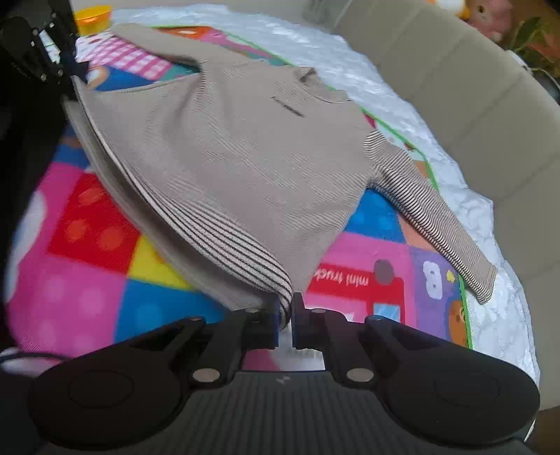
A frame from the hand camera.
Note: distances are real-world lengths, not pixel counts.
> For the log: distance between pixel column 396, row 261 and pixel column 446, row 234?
5 inches
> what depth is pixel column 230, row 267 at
6 inches
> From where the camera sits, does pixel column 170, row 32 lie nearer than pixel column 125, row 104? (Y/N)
N
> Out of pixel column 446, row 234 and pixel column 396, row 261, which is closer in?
pixel column 396, row 261
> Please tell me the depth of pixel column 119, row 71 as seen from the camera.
11 inches
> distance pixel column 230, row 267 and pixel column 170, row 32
22 inches
